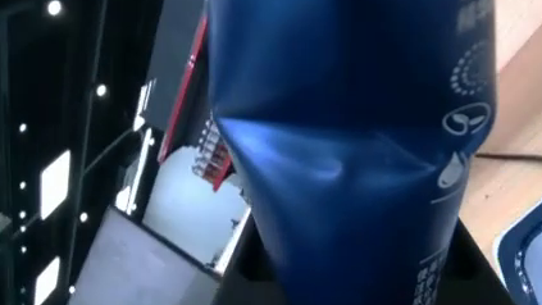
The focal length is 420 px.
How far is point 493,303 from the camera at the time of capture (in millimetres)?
71

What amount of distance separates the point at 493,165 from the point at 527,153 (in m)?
0.042

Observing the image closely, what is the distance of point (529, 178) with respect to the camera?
0.318 metres

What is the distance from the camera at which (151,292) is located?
2.377ft

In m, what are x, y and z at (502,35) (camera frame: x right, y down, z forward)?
(0.252, -0.128, 0.437)

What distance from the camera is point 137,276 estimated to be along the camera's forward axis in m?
0.722

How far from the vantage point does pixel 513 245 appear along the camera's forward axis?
0.629 feet

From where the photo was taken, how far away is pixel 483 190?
1.223 ft

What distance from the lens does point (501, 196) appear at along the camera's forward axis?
342 mm

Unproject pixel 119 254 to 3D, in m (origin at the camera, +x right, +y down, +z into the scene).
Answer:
(-0.247, 0.169, 0.715)

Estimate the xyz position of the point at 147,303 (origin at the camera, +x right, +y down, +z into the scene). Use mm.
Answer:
(-208, 258, 733)

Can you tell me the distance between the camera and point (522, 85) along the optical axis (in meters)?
0.397

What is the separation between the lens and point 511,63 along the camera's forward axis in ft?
1.439
